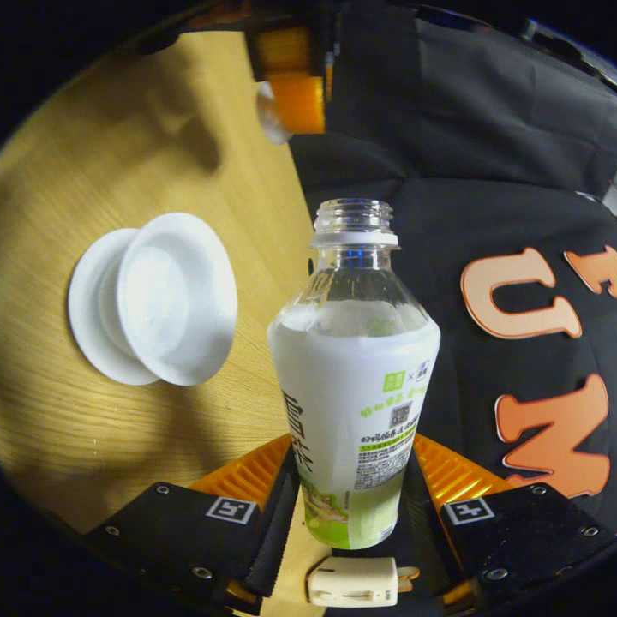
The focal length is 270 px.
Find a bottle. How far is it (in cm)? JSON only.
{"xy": [351, 368], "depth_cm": 7.3}
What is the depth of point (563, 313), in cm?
55.2
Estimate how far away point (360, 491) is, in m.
0.09
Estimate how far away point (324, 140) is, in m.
0.64
